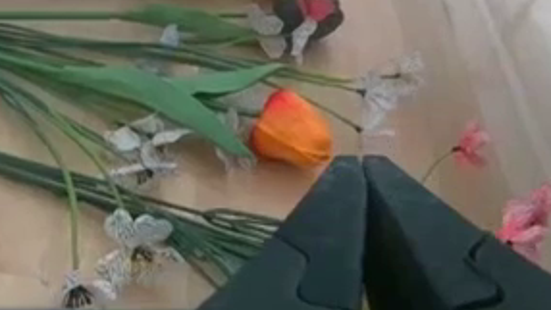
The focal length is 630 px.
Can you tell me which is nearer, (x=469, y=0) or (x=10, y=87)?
(x=10, y=87)

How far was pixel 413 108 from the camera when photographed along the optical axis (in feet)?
1.328

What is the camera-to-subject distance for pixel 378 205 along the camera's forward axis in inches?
3.46

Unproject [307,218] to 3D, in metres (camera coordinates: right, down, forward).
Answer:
(0.004, 0.008, 0.083)

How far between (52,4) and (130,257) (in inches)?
7.06

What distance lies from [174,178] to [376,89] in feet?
0.463

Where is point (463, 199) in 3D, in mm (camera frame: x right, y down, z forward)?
(109, 25, 364)

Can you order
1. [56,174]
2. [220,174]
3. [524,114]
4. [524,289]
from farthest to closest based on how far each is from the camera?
[524,114] > [220,174] > [56,174] > [524,289]

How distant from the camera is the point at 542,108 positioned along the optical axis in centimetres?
45.0

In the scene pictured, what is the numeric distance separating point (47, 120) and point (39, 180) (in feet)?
0.116

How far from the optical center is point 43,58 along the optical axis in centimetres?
32.6

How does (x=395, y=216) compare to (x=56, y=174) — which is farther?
(x=56, y=174)

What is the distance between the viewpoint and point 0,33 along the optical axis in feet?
1.093

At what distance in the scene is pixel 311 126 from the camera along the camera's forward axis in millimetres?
324

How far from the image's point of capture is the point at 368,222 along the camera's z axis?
0.287ft

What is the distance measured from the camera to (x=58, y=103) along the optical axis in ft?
1.023

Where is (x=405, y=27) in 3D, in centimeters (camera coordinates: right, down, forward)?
(9.8, -9.6, 46.3)

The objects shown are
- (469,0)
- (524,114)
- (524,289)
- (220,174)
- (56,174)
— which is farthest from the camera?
(469,0)

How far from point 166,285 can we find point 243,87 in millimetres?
108

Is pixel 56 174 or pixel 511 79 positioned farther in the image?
pixel 511 79

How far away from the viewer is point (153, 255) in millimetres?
270

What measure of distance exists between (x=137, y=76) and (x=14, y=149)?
2.66 inches
